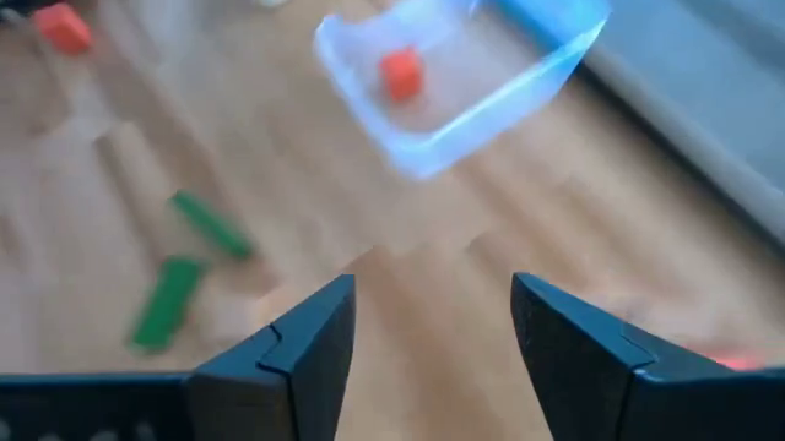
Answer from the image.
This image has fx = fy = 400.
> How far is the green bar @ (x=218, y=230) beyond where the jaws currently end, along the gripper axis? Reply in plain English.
That'd be 21.2 cm.
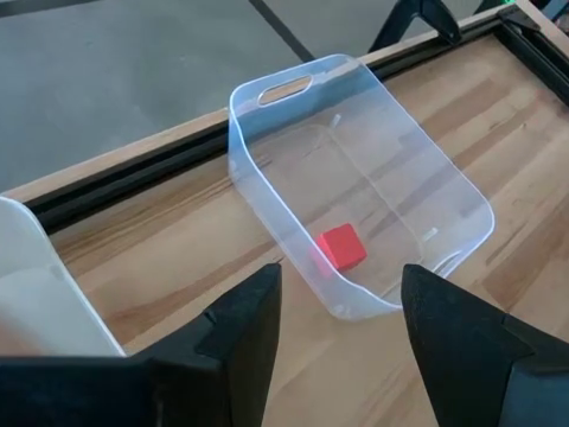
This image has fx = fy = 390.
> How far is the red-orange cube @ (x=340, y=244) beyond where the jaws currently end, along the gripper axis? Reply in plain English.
That'd be 18.1 cm.
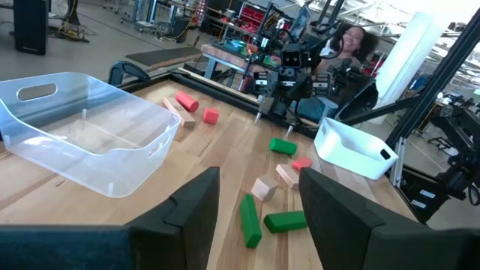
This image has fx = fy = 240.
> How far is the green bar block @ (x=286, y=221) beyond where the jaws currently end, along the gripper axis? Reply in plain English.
That'd be 20.2 cm.
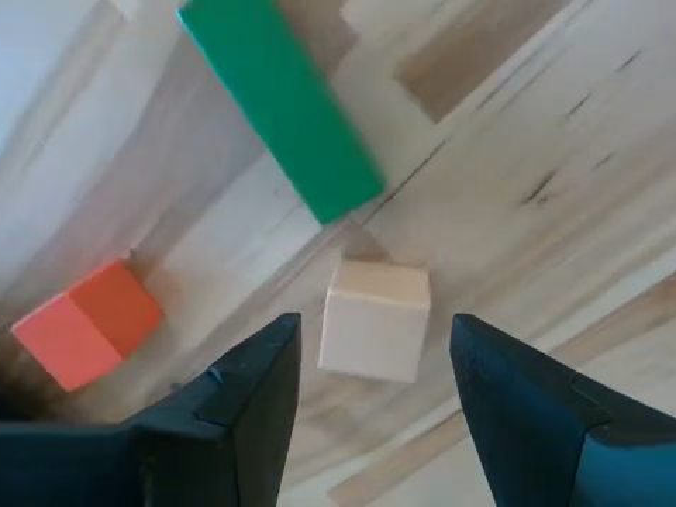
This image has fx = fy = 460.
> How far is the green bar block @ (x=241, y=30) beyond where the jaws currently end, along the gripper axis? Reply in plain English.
That'd be 4.1 cm.
